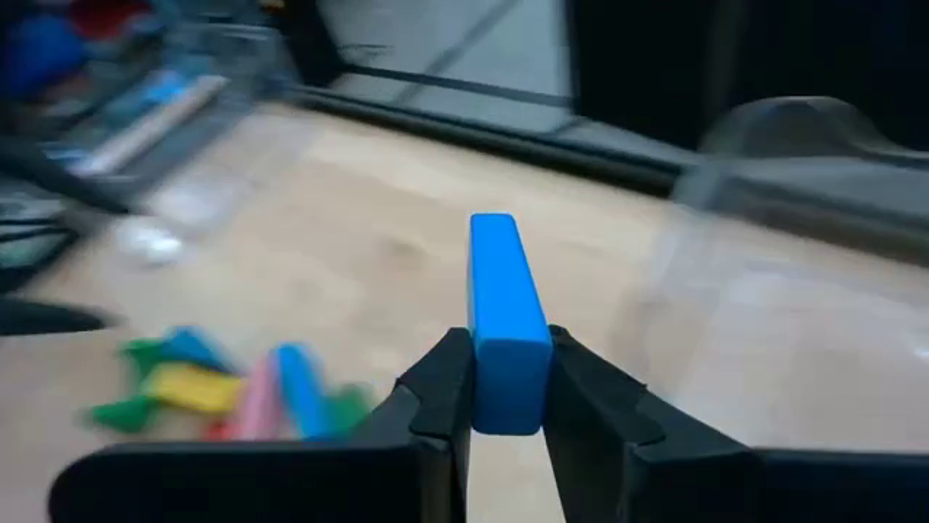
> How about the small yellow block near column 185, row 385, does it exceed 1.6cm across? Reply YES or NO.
YES
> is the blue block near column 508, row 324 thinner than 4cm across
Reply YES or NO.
YES
